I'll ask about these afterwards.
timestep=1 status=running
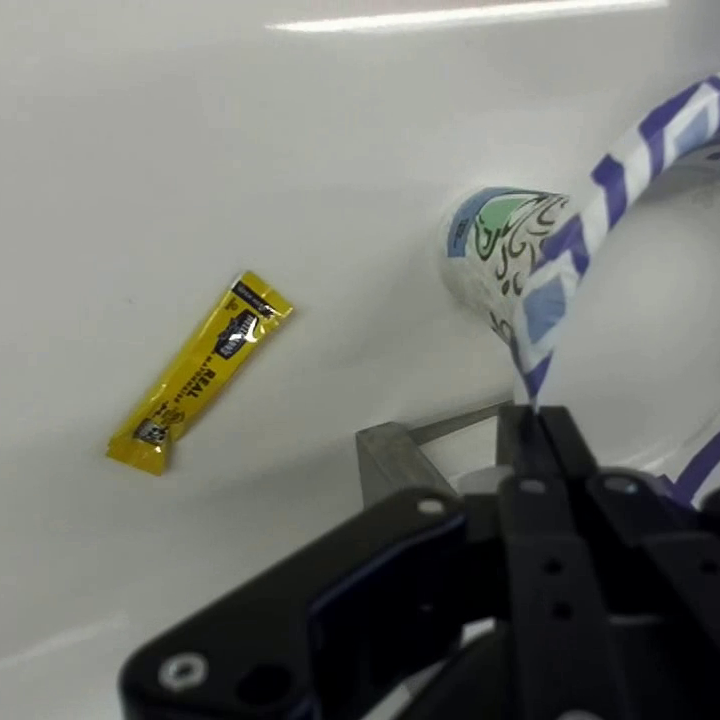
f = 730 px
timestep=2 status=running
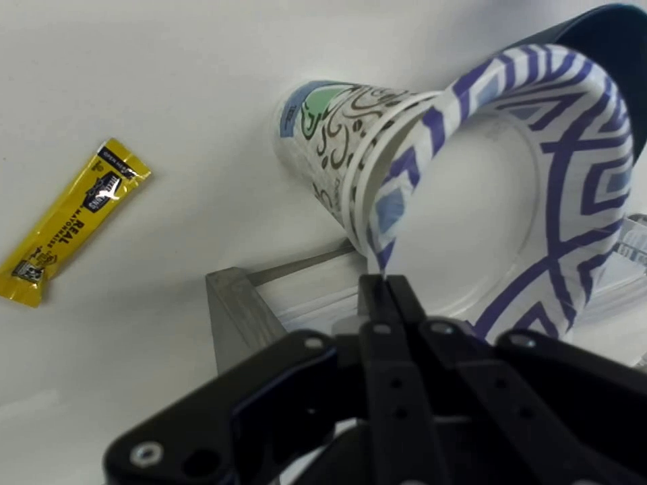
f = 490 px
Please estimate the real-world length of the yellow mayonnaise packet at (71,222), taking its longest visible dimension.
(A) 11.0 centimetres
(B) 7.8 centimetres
(A) 11.0 centimetres
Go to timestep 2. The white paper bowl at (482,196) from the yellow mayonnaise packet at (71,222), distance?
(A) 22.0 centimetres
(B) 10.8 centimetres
(A) 22.0 centimetres
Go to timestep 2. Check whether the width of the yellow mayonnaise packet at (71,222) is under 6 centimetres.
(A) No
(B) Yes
(B) Yes
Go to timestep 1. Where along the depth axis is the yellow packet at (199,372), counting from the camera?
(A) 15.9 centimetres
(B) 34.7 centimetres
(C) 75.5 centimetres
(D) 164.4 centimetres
(B) 34.7 centimetres
